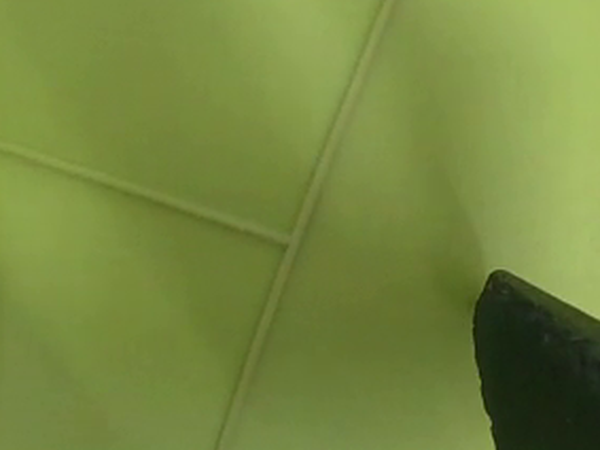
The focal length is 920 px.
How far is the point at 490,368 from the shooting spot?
14.7 centimetres

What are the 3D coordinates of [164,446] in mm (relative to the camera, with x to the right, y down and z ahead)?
(-23, 37, 156)

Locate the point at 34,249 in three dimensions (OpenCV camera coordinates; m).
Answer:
(-0.043, 0.004, 0.147)

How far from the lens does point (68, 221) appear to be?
0.15m

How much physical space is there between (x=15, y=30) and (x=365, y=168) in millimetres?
60

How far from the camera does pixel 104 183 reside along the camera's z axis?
0.15 meters

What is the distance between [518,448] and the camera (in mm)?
134

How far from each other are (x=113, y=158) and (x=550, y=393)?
0.241 ft

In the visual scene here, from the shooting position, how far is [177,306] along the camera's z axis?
15.3cm

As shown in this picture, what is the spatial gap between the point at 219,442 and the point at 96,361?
25mm

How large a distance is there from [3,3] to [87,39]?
1.4 centimetres

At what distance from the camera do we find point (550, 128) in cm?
15.4

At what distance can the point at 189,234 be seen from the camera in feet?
0.49

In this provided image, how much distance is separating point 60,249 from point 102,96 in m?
0.03

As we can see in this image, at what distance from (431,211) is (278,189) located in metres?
0.03

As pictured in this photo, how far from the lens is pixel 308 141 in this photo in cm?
14.9

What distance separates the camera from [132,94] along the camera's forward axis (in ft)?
0.47

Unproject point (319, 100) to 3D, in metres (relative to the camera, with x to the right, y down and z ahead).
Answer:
(0.003, -0.020, 0.147)
